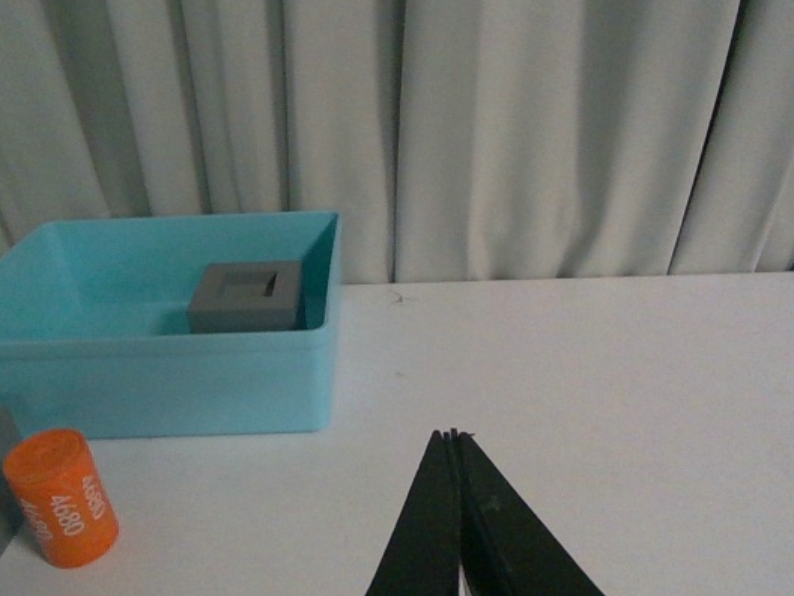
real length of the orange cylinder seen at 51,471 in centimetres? 9.1 cm.
